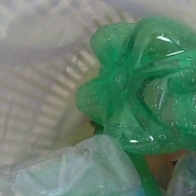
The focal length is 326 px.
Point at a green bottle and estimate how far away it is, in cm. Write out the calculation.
Location: (173, 95)
Edge pixels: (169, 18), (177, 149)
Size in the image = sqrt((177 - 169)**2 + (149 - 18)**2) = 131 px
Real size ~ 5.4 cm
Depth = focal length * real size / size in the image = 326 * 5.4 / 131 = 13.4 cm
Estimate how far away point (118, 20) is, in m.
0.143
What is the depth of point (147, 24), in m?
0.129
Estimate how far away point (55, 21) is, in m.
0.125
